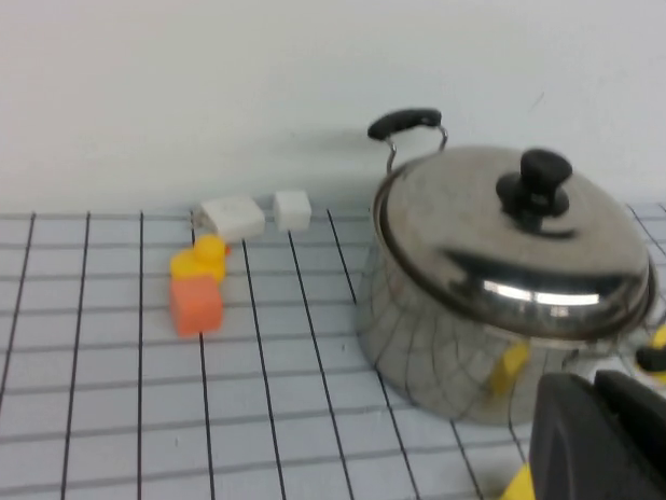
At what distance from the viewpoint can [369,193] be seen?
74.6cm

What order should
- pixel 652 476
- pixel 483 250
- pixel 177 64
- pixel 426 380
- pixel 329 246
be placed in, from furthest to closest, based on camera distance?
pixel 329 246, pixel 177 64, pixel 426 380, pixel 483 250, pixel 652 476

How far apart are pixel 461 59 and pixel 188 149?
287mm

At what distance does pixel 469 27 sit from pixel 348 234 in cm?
23.6

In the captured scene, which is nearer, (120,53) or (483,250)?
(483,250)

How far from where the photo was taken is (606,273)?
1.476ft

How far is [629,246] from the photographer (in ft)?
1.571

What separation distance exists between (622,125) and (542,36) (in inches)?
7.13

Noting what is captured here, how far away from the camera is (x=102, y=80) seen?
583 mm

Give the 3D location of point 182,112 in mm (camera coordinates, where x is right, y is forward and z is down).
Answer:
(-143, 622, -131)

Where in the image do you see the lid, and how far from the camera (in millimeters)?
(510, 241), 457 millimeters

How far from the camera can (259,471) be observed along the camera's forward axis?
0.471 meters

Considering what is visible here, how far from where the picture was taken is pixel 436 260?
0.459m

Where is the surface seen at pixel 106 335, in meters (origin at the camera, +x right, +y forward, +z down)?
(-0.188, 0.541, 0.071)

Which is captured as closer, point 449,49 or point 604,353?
point 604,353

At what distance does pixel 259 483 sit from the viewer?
0.464 metres

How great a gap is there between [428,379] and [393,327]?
4.9 centimetres

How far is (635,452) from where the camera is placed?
0.084m

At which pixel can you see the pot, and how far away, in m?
(445, 345), 0.476 m
